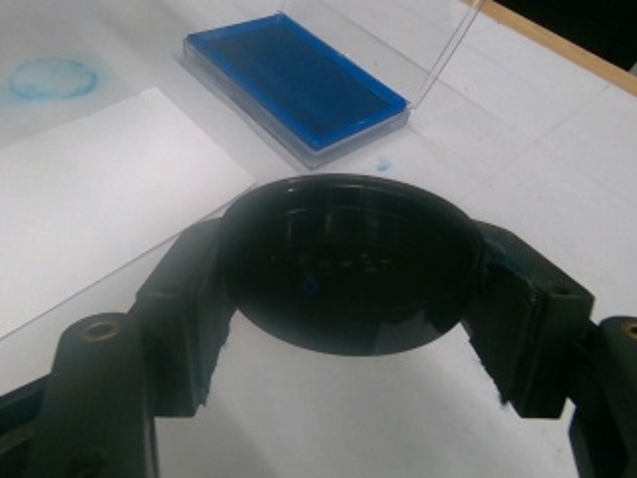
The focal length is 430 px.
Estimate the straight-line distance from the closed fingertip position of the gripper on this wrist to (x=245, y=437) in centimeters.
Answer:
8.5

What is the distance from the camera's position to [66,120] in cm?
24.1

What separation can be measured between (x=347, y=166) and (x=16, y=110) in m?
0.191

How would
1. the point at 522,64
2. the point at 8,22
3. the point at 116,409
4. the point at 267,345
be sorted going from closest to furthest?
the point at 116,409
the point at 267,345
the point at 8,22
the point at 522,64

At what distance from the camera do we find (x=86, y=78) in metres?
0.268

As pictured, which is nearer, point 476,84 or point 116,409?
point 116,409

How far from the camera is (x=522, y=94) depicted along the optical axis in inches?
13.73

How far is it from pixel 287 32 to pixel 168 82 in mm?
97

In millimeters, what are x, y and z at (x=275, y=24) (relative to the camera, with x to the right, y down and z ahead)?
(-32, -159, 319)

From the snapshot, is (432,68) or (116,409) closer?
(116,409)

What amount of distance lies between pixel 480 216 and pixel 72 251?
213 mm

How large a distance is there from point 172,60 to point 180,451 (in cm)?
25.0

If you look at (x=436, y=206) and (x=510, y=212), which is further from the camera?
(x=510, y=212)

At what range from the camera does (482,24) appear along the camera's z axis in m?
0.423

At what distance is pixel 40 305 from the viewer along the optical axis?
0.565ft

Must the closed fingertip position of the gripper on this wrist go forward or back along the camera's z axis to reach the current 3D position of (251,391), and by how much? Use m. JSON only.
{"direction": "forward", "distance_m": 0.054}

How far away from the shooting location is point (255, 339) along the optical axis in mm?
180

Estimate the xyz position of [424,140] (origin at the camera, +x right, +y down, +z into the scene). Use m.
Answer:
(0.070, -0.065, 0.287)

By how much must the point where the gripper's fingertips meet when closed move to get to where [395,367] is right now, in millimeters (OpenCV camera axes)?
(26, 48, 71)

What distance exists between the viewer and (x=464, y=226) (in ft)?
0.319

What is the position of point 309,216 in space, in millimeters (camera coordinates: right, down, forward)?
(-2, -6, 110)

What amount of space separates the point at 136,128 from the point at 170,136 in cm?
2.0

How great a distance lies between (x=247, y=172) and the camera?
0.788 feet

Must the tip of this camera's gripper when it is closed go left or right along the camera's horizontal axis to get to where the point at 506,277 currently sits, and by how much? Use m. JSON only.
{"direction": "right", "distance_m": 0.029}

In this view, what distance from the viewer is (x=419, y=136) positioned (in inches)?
11.40

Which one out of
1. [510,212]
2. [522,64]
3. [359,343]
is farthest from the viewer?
[522,64]

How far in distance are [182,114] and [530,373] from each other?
243mm
